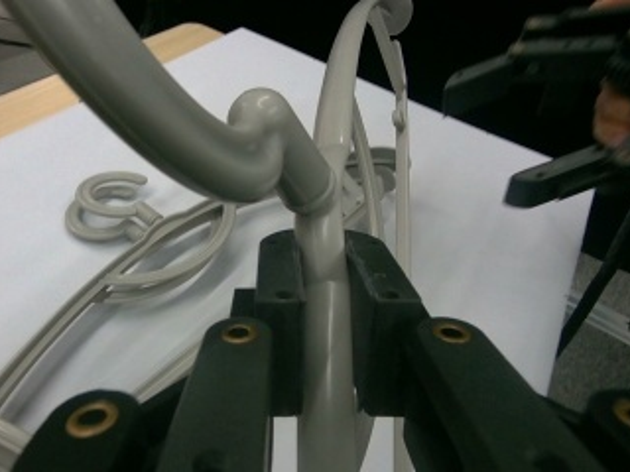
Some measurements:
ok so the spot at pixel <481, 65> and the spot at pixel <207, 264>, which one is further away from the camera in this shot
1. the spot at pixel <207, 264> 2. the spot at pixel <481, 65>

1

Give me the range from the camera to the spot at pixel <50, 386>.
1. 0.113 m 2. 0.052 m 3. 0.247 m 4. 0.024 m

3

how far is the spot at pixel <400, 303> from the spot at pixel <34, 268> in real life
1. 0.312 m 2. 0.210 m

1

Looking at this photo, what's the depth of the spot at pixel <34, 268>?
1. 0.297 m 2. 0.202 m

1

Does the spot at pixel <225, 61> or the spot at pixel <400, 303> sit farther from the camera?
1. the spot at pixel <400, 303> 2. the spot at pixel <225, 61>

2

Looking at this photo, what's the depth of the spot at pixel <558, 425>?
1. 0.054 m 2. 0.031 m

1

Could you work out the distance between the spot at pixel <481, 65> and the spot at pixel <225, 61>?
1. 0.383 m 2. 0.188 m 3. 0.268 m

1

